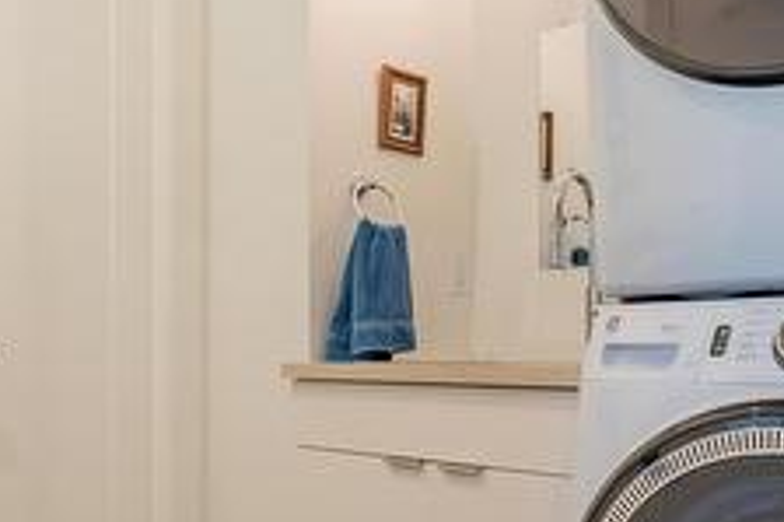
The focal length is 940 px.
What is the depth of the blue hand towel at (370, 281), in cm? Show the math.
Endpoints: (369, 217), (369, 360)
Actual size: about 33.0 cm
Apparent size = 360 - 217 = 143 px
Distance from the camera = focal length * actual size / apparent size = 940 * 33.0 / 143 = 216.9 cm
